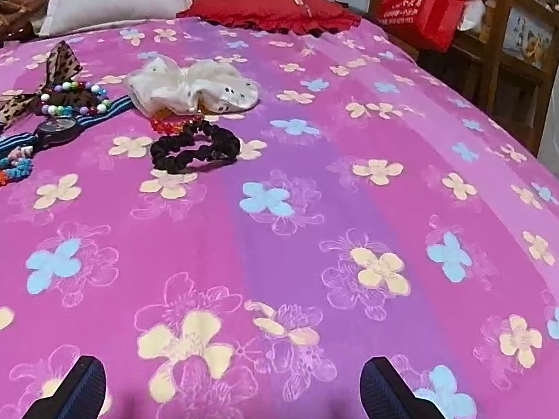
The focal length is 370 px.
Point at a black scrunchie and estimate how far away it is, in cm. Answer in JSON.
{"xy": [224, 145], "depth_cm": 27.6}
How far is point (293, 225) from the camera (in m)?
0.236
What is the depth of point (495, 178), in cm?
31.1
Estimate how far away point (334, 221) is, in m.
0.240
